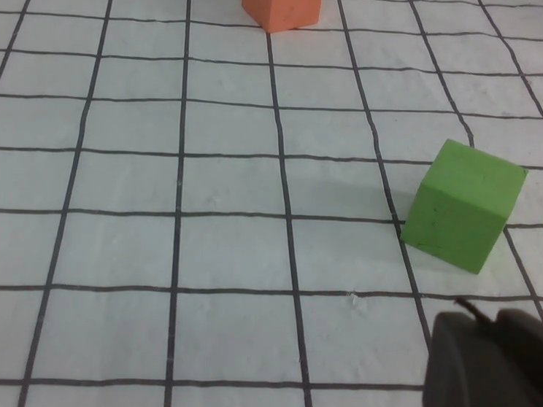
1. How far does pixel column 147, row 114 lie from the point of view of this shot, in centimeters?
32.5 centimeters
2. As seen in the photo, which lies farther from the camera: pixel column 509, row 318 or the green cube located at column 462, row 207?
the green cube located at column 462, row 207
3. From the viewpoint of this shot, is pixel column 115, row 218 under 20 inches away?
yes
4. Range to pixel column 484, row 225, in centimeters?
25.8 centimeters
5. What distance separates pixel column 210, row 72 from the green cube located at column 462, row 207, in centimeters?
16.2 centimeters
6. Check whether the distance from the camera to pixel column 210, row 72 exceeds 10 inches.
yes
